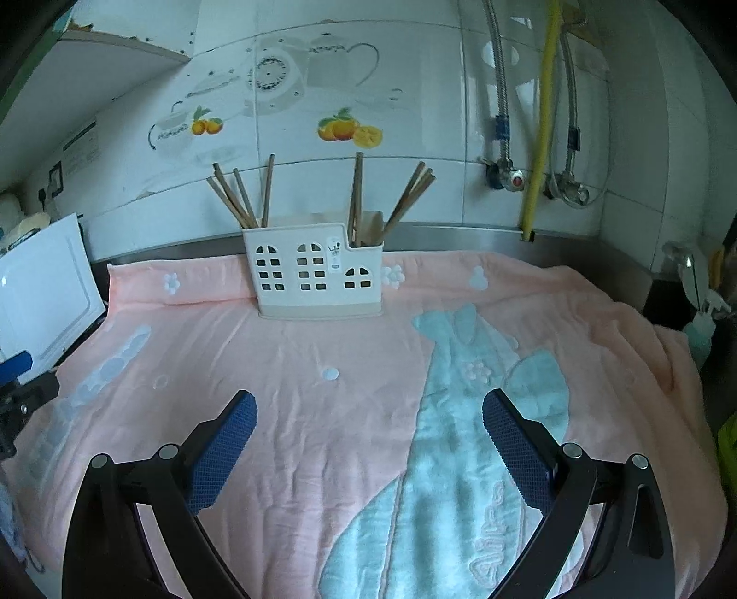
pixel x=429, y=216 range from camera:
44.0 cm
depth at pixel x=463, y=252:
43.8 cm
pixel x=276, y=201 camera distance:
42.3 cm
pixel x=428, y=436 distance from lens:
24.0 cm
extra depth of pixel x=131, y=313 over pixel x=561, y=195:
6.9 cm
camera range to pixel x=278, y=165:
39.2 cm
